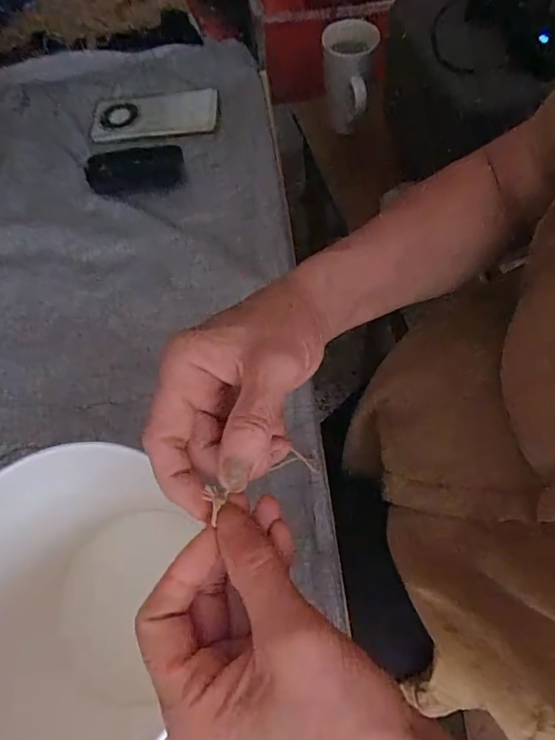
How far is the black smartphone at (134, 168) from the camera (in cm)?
53.7
